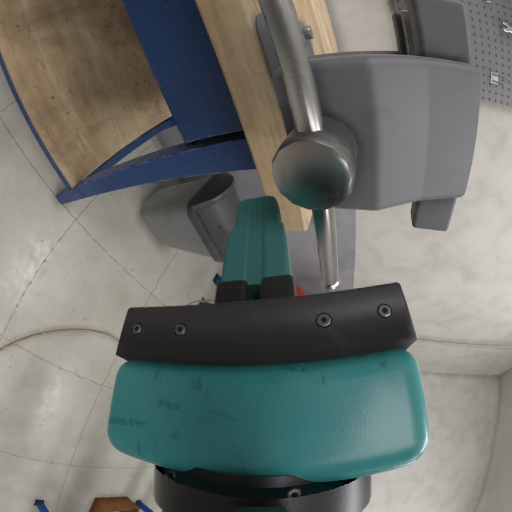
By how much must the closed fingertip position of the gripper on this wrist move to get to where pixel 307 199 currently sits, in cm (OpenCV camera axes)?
(1.4, -0.3, -4.8)

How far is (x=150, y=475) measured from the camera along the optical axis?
1.020 metres

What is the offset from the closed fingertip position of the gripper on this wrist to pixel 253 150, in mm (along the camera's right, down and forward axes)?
(-7, -76, 64)

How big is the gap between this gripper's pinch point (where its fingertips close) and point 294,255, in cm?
121.5

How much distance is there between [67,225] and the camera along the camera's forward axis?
0.693 metres

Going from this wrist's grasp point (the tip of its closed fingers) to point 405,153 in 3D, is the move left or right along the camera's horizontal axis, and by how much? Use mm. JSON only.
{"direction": "right", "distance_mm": 63}

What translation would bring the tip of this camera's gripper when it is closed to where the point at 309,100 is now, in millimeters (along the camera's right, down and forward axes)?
(12, -30, -70)

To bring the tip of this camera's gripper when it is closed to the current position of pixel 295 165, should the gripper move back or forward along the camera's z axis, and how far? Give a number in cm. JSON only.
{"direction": "back", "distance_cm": 5.7}

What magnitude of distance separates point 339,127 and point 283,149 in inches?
0.99

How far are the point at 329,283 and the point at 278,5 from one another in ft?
0.420

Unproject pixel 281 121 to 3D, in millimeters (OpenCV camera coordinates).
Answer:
(20, -106, 164)

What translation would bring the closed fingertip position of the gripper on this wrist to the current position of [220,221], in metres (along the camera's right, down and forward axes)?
(-0.135, -0.109, 0.719)

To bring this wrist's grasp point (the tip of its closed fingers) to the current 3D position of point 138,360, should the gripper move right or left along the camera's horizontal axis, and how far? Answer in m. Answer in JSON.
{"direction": "left", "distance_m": 0.044}

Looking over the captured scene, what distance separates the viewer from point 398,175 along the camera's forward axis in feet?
0.301

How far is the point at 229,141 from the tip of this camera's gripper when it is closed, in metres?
0.181

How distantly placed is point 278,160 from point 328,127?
0.074 feet

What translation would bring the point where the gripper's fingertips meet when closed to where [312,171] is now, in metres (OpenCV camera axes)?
(0.014, -0.010, -0.058)

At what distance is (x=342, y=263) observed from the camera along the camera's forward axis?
1216mm

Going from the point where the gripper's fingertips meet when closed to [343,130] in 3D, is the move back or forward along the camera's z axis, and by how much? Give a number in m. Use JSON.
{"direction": "back", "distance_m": 0.055}

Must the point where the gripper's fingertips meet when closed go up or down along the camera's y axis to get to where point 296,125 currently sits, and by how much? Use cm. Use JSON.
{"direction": "up", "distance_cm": 2.6}
